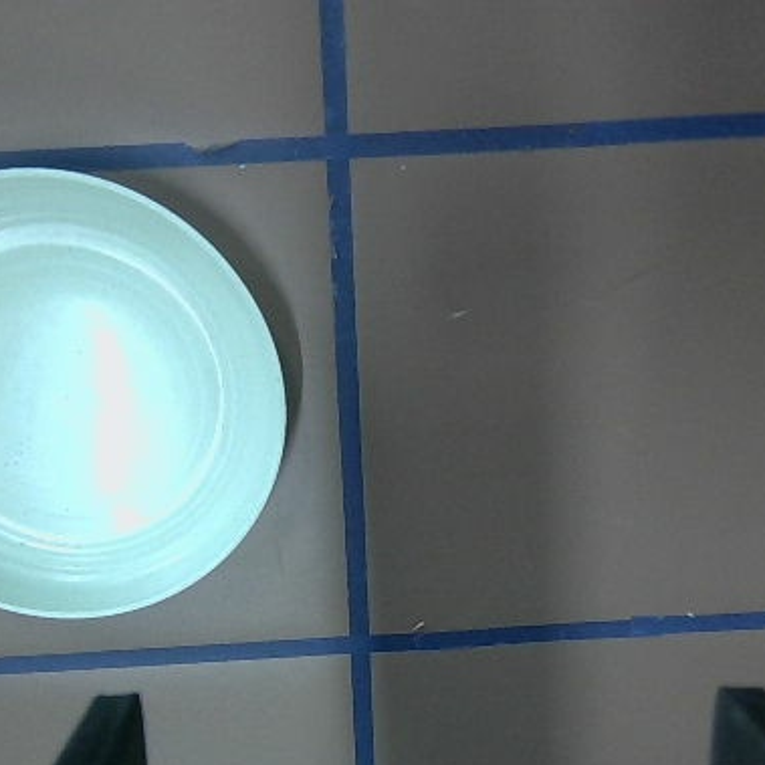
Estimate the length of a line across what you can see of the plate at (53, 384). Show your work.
Actual size ≈ 19.8 cm
Edge pixels: (52, 170), (52, 616)
Size in the image = 616 - 170 = 446 px
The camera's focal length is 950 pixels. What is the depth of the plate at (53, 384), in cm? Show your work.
Depth = focal length × actual size / size in the image = 950 × 19.8 / 446 = 42.2 cm
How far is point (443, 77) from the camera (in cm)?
39.4
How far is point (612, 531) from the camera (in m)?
0.462
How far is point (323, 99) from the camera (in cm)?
39.6
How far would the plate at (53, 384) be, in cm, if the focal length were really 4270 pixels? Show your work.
Depth = focal length × actual size / size in the image = 4270 × 19.8 / 446 = 189.6 cm
